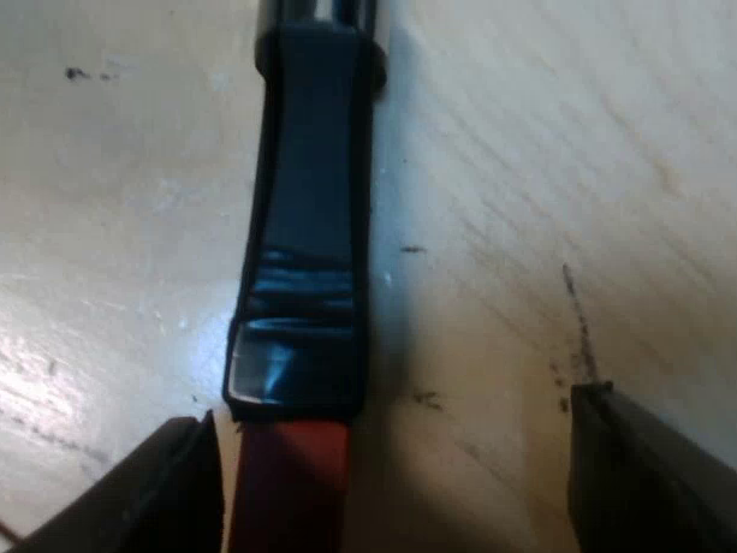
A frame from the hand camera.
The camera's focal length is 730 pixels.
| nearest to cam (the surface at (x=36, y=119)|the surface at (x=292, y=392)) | the surface at (x=292, y=392) |
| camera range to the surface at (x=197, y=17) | 160 mm |
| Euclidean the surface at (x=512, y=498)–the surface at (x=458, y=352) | 33 mm |
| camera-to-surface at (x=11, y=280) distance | 151 mm |
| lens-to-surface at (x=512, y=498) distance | 155 mm |
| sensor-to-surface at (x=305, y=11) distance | 137 mm |
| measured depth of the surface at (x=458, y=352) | 157 mm |
